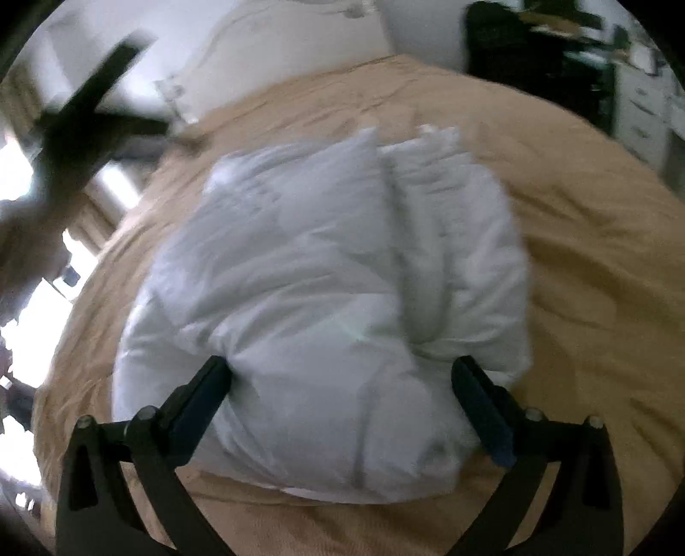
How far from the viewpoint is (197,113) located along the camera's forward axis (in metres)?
1.29

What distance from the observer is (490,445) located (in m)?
0.06

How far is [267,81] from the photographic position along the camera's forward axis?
123.2cm

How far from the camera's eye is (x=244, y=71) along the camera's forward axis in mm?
1145

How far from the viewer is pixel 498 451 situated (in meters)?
0.06

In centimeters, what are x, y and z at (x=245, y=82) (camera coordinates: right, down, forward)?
(-58.7, -126.3, 120.6)

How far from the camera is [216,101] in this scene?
1.26 meters

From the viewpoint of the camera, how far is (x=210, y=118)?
4.168ft

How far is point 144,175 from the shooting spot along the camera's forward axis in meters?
1.37
